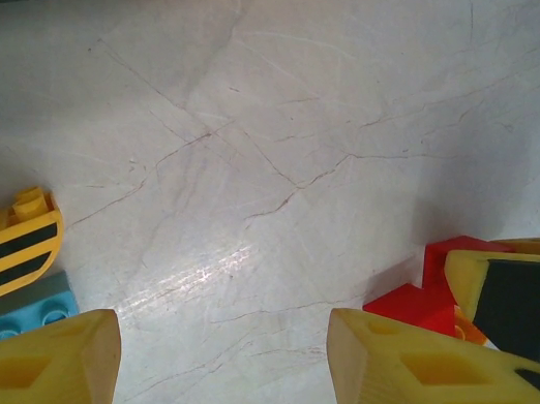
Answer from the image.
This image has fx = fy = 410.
- Is the blue lego at (47, 301) right of the gripper or left of it?
- left
- How far does the hand have to reach forward to get level with the blue lego at (47, 301)?
- 4.0 centimeters
